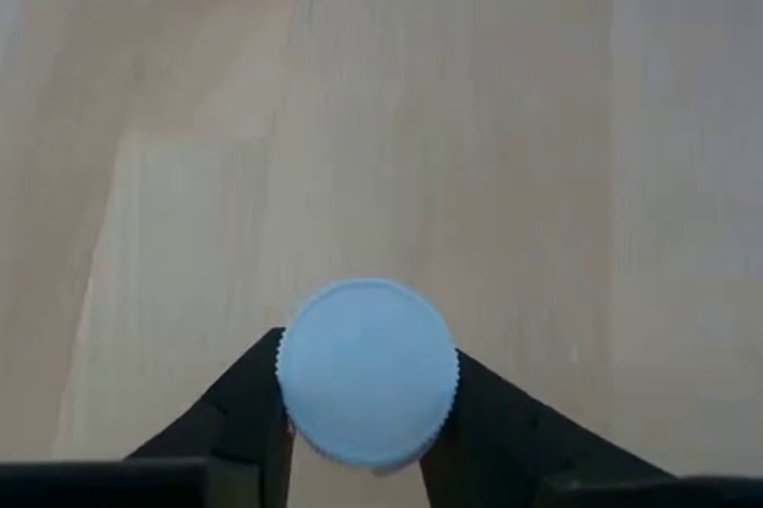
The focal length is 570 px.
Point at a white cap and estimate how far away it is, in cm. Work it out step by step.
Position in the image: (368, 368)
Edges: (367, 280), (367, 466)
Apparent span = 466 - 280 = 186 px
Real span ≈ 2.7 cm
Depth = focal length × real span / apparent span = 570 × 2.7 / 186 = 8.3 cm
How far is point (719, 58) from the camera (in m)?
0.16
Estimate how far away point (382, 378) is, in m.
0.08
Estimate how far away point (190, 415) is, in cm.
7.1
